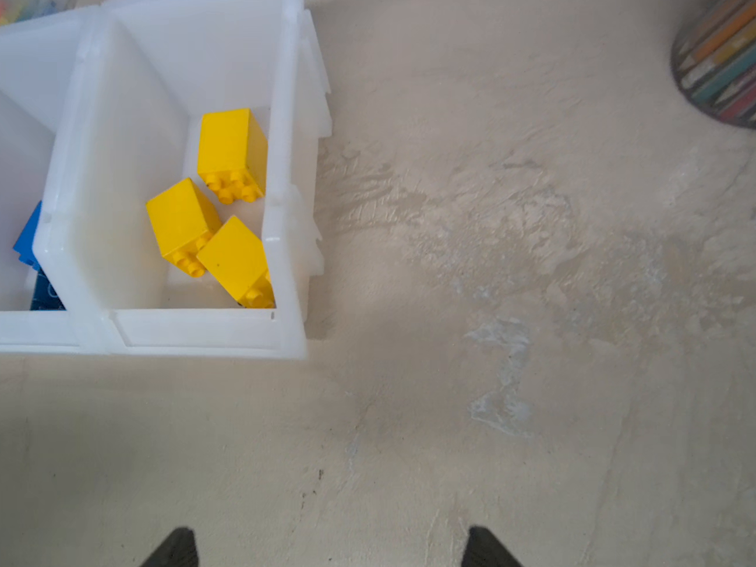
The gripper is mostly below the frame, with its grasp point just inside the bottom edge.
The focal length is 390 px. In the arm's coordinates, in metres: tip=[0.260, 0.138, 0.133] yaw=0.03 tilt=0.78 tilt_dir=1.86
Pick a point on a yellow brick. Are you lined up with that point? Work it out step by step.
Yellow brick: pixel (233, 141)
Where the gripper would land if it went straight down: (383, 499)
Error right in the picture ≈ -0.075 m
Error up in the picture ≈ 0.189 m
Picture right, in the arm's axes = (cos(yaw), sin(yaw)) = (cos(0.03), sin(0.03)) = (1.000, 0.030)
Picture up, in the arm's axes = (-sin(yaw), cos(yaw)) = (-0.030, 1.000)
Move = error right * picture right + error up * picture up = -0.075 * (1.000, 0.030) + 0.189 * (-0.030, 1.000) = (-0.081, 0.187) m
Target = tip + move = (0.260, 0.138) + (-0.081, 0.187) = (0.179, 0.325) m
Distance to move = sqrt((-0.081)^2 + 0.187^2) = 0.204 m
Lined up (within 0.02 m)? 0.204 >= 0.02, so no
